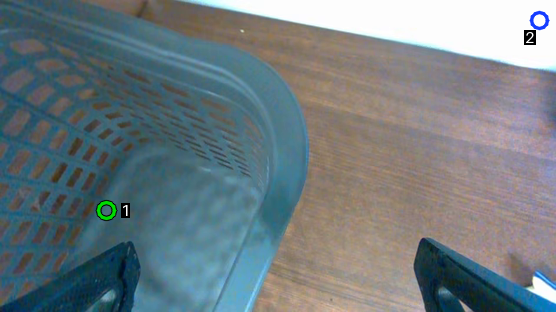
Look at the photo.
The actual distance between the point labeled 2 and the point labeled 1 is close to 0.660 metres.
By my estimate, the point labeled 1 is 0.407 metres from the camera.
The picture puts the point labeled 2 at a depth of 0.379 metres.
